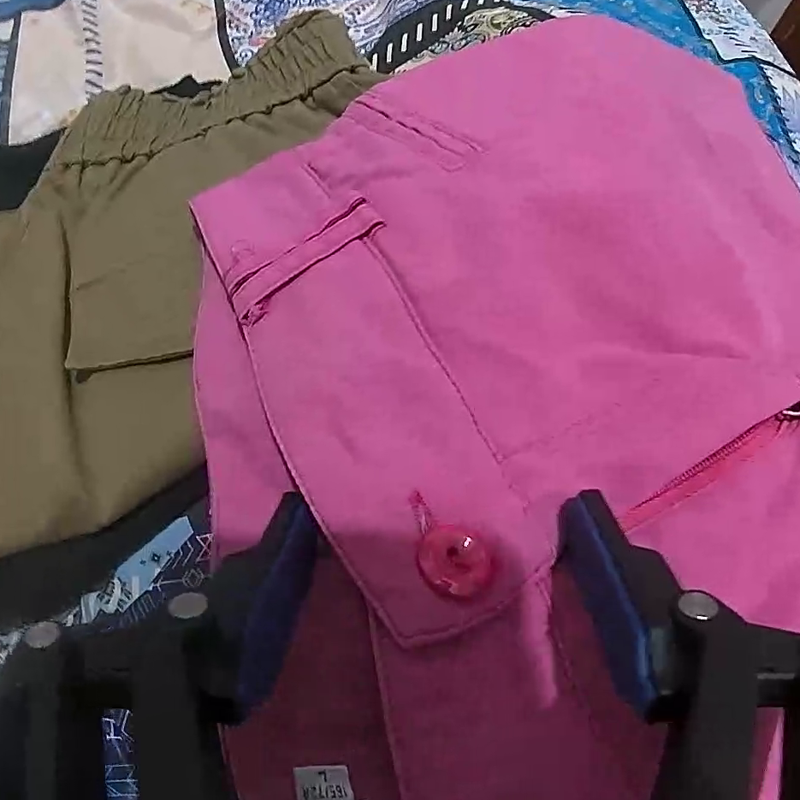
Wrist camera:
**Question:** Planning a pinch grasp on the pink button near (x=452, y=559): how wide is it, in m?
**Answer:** The pink button near (x=452, y=559) is roughly 0.015 metres across.

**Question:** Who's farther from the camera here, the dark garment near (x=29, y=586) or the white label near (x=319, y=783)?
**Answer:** Of the dark garment near (x=29, y=586) and the white label near (x=319, y=783), the more remote from the camera is the dark garment.

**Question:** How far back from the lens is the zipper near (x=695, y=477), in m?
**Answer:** In camera coordinates, the zipper near (x=695, y=477) has a depth of 0.113 metres.

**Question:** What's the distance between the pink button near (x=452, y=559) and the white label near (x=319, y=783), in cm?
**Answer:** A straight line from the pink button near (x=452, y=559) to the white label near (x=319, y=783) would be 5.9 centimetres long.

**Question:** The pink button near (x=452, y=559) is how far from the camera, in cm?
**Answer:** From the lens, the pink button near (x=452, y=559) is about 9.7 centimetres away.

